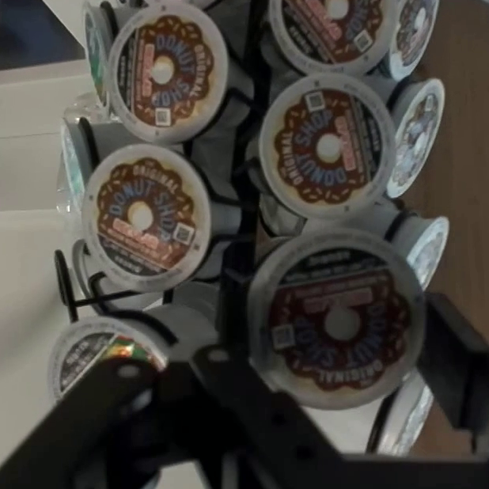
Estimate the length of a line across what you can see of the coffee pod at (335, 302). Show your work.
True span ≈ 5.0 cm
Edges: (335, 227), (335, 409)
Span in pixels = 409 - 227 = 182 px
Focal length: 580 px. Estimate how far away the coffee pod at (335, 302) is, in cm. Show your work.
Distance from the camera = focal length * true span / span in pixels = 580 * 5.0 / 182 = 15.9 cm
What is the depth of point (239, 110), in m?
0.20
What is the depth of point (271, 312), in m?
0.16
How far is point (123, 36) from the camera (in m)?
0.19
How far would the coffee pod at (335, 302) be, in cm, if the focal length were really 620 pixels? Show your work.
Distance from the camera = focal length * true span / span in pixels = 620 * 5.0 / 182 = 17.0 cm
